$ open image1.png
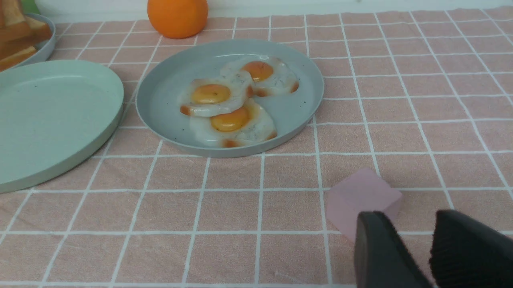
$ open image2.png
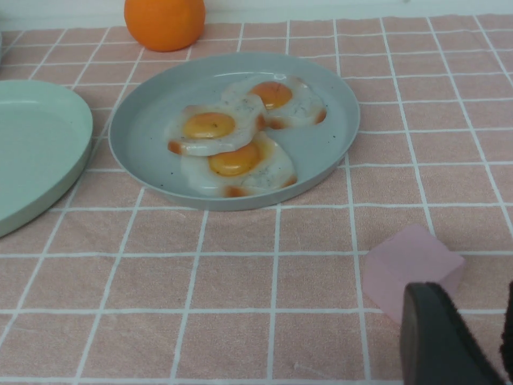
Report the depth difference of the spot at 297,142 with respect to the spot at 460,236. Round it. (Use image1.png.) It's 0.23 meters deeper.
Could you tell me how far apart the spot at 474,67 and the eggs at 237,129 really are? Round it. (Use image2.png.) I'd say 0.23 meters.
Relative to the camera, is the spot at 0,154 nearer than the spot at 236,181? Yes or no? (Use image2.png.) No
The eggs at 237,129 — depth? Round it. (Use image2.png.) 0.35 meters.
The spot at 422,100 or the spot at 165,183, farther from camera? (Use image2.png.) I think the spot at 422,100.
